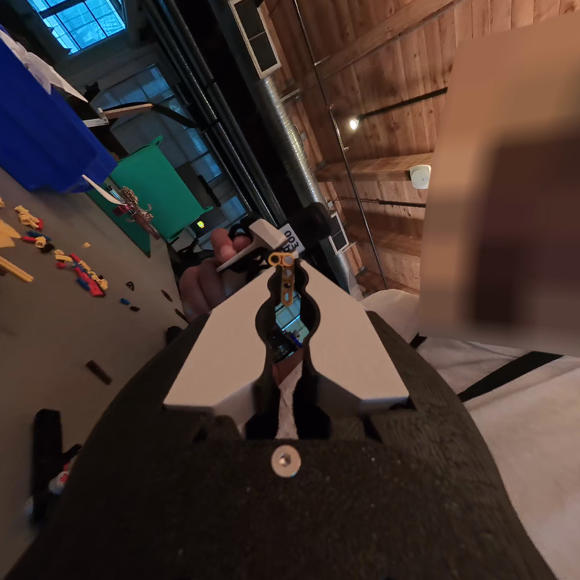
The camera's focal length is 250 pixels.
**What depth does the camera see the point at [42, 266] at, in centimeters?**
24.2 cm

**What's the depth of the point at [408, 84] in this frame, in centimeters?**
247.5 cm

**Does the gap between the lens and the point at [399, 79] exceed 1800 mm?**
yes

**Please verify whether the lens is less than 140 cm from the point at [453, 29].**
no

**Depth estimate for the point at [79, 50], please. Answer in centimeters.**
467.5 cm

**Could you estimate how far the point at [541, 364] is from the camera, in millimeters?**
249 mm

